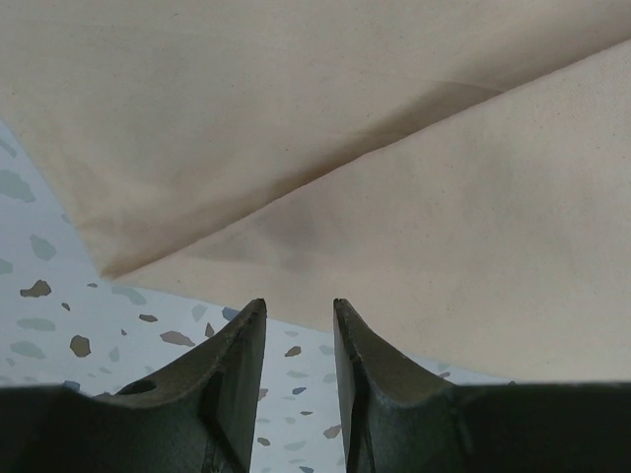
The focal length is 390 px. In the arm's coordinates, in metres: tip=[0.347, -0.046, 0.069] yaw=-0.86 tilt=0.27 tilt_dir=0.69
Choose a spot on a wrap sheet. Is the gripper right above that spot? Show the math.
Wrap sheet: pixel (445, 297)
Where the gripper would land: (303, 231)
Gap right in the picture ~ 0.080 m
Gap up in the picture ~ -0.043 m
Picture right, in the arm's axes = (cos(yaw), sin(yaw)) = (cos(-0.86), sin(-0.86)) = (0.652, -0.758)
Picture up, in the arm's axes = (-sin(yaw), cos(yaw)) = (0.758, 0.652)
Move = gap right * picture right + gap up * picture up = 0.080 * (0.652, -0.758) + (-0.043) * (0.758, 0.652) = (0.020, -0.089) m
New position = tip + move = (0.347, -0.046) + (0.020, -0.089) = (0.367, -0.135) m
Length of the move = sqrt(0.020**2 + (-0.089)**2) = 0.091 m
Lined up (within 0.02 m)? 0.091 >= 0.02, so no
